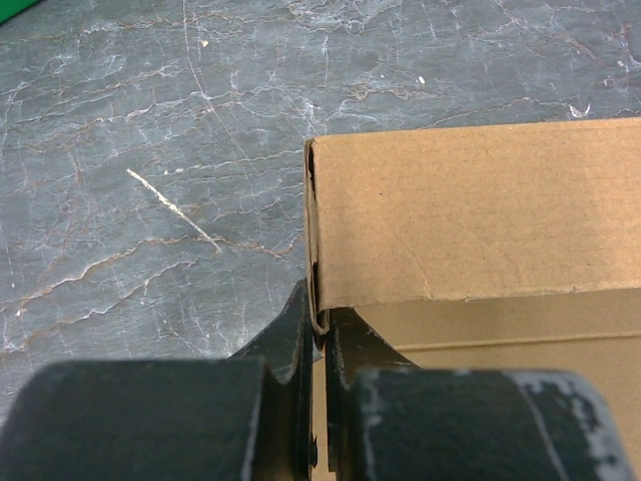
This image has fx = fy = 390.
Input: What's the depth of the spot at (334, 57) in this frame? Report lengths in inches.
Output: 8.7 inches
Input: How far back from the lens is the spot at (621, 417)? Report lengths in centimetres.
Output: 17.0 centimetres
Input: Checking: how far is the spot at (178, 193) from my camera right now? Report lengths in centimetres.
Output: 20.3 centimetres
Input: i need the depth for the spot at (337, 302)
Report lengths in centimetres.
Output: 9.1 centimetres
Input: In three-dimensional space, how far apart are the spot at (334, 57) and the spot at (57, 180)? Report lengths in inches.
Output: 6.4 inches
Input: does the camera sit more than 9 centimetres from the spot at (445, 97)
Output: Yes
